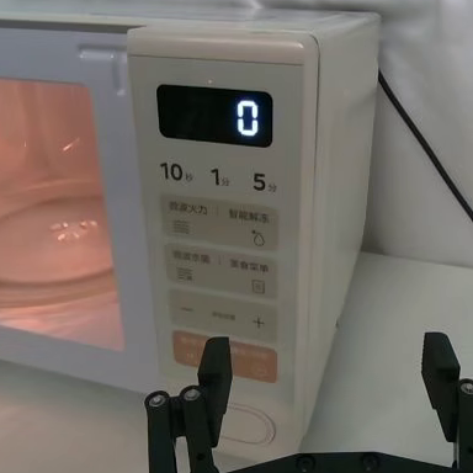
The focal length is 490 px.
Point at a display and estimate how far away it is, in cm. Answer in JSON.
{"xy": [214, 116], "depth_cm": 20.7}
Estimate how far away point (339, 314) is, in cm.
40.0
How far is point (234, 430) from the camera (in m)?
0.273
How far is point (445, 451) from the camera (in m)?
0.314
